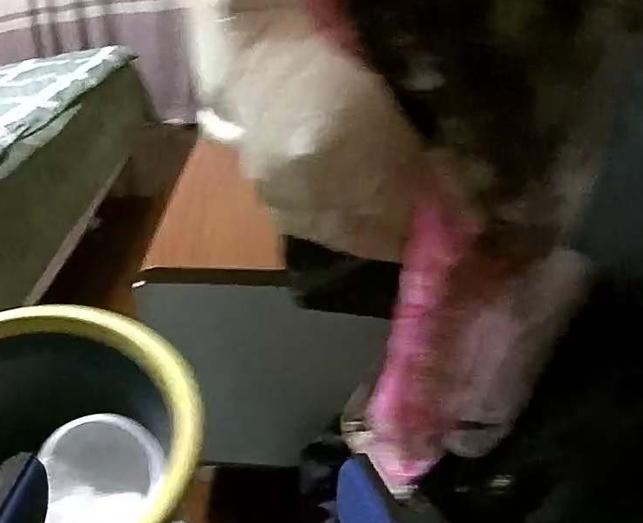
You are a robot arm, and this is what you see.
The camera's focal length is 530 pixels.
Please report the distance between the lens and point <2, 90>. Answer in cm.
146
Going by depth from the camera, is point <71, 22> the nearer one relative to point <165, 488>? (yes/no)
No
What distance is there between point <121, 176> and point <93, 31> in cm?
106
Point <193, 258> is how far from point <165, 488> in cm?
44
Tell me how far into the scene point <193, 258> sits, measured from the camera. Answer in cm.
65
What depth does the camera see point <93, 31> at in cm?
253
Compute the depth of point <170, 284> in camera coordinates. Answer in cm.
63
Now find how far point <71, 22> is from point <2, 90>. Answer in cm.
132
